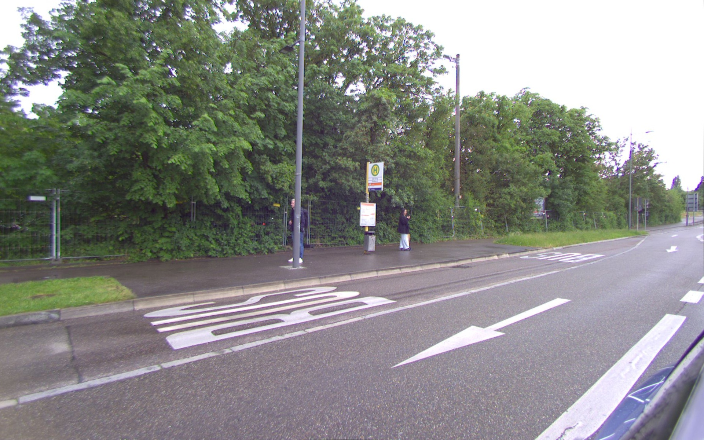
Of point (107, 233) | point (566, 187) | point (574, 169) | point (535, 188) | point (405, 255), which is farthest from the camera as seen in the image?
point (574, 169)

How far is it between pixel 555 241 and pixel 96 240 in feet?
67.0

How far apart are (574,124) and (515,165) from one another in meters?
12.2

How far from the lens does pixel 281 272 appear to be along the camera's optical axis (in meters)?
9.02

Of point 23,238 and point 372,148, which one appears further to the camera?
point 372,148

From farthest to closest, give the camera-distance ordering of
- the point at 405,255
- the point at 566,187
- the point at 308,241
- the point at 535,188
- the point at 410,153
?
the point at 566,187 > the point at 535,188 > the point at 410,153 > the point at 308,241 > the point at 405,255

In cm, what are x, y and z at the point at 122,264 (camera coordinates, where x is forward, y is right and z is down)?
(1001, -618, 130)

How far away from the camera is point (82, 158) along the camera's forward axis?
9989 mm

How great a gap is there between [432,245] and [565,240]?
27.5 feet

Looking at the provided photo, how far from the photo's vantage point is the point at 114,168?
9.76 meters

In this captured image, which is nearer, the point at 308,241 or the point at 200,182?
the point at 200,182

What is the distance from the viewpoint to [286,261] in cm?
1111

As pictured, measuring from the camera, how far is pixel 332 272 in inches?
367

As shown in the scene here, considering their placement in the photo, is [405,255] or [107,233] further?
[405,255]

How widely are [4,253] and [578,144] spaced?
131 feet

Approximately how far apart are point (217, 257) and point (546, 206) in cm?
3078

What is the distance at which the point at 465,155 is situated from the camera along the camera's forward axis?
26.3m

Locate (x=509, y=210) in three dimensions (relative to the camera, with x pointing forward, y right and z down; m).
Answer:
(26.87, 11.98, -0.39)

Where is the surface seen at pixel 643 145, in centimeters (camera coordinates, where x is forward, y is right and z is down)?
(5285, 4303, -979)

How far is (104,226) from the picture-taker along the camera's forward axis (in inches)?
417

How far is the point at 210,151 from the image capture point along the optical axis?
9.49 m

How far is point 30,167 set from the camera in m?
9.34

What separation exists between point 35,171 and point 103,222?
219 cm
